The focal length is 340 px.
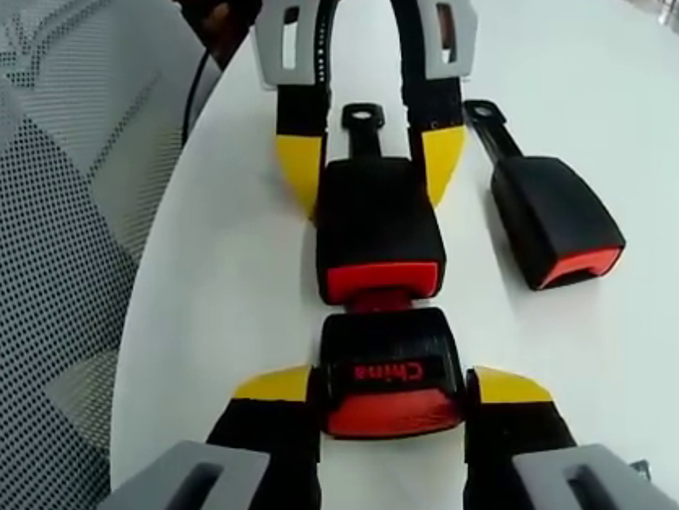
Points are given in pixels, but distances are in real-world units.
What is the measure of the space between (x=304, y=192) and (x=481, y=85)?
20.3 centimetres

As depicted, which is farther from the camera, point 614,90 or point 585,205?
point 614,90

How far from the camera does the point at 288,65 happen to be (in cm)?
12.8

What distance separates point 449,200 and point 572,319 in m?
0.094

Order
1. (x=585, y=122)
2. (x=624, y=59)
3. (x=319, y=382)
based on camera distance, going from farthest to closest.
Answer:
(x=624, y=59)
(x=585, y=122)
(x=319, y=382)

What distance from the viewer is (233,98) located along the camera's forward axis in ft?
0.865

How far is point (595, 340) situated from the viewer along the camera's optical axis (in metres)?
0.131

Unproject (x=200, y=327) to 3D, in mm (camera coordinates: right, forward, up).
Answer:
(-66, 151, -35)

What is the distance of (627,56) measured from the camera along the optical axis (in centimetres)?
30.9

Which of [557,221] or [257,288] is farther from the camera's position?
[257,288]

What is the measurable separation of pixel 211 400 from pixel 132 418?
0.044 meters

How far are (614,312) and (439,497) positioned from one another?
0.128 meters

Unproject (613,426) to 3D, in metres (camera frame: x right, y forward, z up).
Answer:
(0.121, 0.105, -0.083)

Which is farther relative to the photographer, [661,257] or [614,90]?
[614,90]

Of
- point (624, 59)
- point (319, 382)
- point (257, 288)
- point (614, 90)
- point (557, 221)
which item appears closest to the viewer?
point (319, 382)

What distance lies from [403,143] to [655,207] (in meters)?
0.201

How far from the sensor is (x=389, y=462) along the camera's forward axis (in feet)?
0.376

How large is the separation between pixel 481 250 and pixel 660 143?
264 mm

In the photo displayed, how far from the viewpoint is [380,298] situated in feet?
0.455

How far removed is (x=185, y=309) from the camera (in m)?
0.156

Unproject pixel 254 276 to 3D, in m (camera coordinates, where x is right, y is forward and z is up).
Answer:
(-0.042, 0.165, -0.011)

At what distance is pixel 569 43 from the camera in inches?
12.47

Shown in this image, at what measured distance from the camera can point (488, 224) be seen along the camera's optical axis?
174mm
